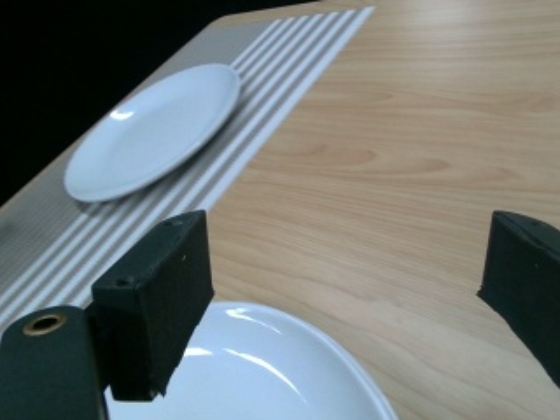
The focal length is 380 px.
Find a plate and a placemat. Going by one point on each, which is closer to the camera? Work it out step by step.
Plate: at (158, 126), depth ~ 41.4 cm
Placemat: at (27, 270), depth ~ 32.7 cm
Compare the depths: 32.7 < 41.4
Closer to the camera: placemat
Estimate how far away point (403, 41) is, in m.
0.340
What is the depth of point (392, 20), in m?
0.374
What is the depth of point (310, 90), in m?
0.343
